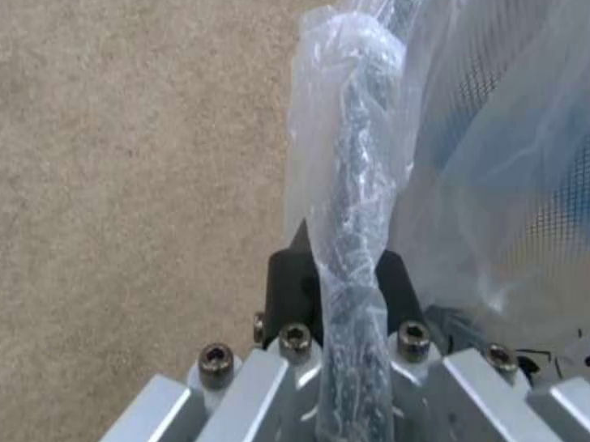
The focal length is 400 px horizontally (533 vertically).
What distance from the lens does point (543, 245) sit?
0.204 metres

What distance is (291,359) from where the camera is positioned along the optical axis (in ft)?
0.304

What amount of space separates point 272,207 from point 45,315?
189mm

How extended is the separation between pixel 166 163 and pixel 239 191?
68mm

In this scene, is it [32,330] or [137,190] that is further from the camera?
[137,190]

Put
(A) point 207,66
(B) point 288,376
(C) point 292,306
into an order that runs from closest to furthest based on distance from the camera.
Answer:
1. (B) point 288,376
2. (C) point 292,306
3. (A) point 207,66

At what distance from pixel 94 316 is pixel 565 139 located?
1.022 feet

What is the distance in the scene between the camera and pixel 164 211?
1.106 ft

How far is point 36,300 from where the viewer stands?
294 millimetres

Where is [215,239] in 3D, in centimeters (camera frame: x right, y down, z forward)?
(-6.6, 1.2, 33.4)

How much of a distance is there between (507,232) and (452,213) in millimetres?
32

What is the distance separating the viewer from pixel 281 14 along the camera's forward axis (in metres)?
0.429

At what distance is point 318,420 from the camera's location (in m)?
0.092

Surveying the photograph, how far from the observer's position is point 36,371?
0.276 meters

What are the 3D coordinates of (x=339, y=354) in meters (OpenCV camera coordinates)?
(0.011, 0.024, 0.093)

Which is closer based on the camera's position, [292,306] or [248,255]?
[292,306]

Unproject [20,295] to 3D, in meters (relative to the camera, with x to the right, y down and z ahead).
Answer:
(-0.207, 0.043, 0.294)

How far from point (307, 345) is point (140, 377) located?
9.20 inches

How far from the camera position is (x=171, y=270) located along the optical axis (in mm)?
319

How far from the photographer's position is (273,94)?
1.287 ft

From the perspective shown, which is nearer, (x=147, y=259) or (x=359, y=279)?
(x=359, y=279)

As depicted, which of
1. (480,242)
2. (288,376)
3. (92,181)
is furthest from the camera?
(92,181)

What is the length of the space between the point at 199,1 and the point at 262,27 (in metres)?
0.070
